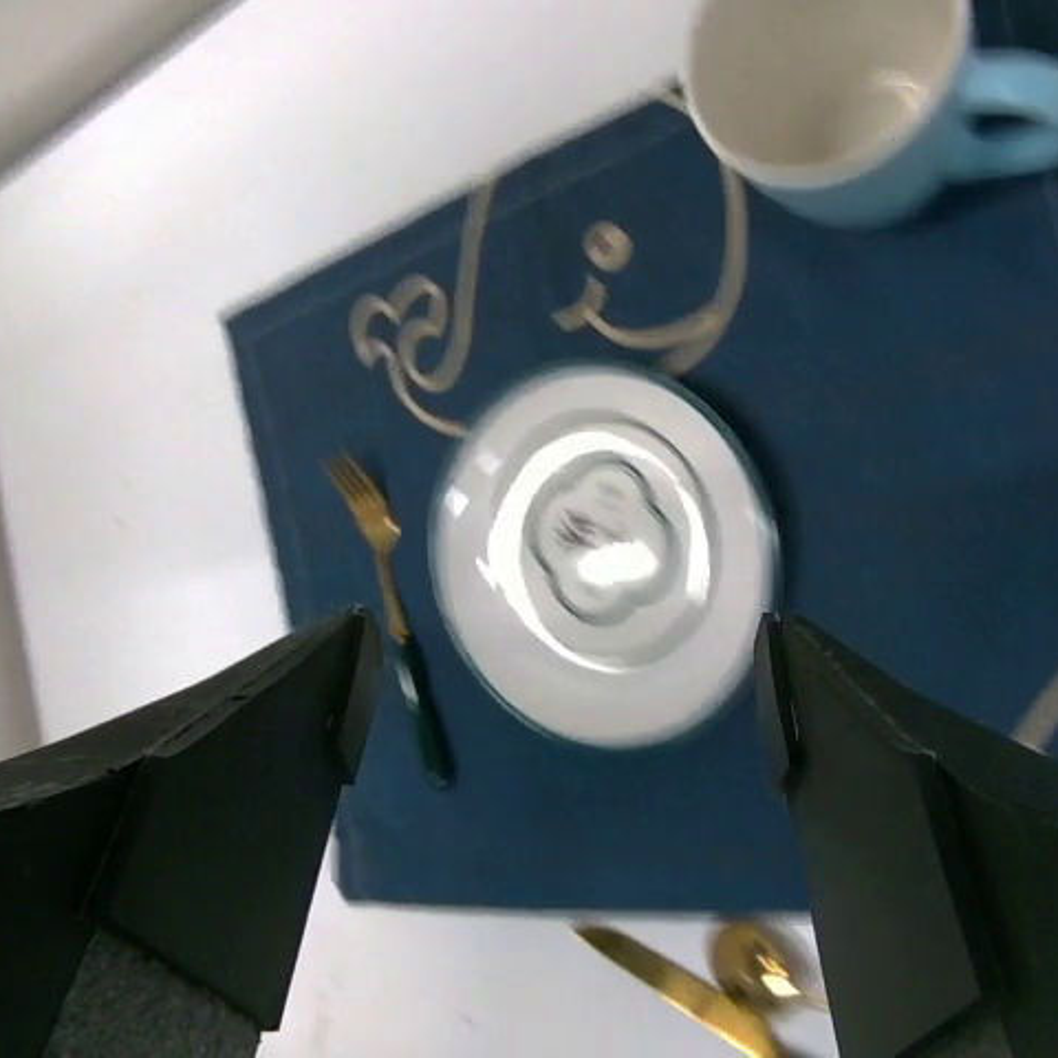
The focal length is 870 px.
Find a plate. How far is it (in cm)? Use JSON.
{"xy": [605, 541], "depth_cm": 40.8}
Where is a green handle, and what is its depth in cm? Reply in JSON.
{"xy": [413, 682], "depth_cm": 47.4}
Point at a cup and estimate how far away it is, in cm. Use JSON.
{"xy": [849, 109], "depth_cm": 32.8}
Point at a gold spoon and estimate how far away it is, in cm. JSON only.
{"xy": [757, 968], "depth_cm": 38.5}
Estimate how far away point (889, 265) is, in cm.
34.0
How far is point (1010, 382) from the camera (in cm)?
32.1
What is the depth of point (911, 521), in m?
0.342
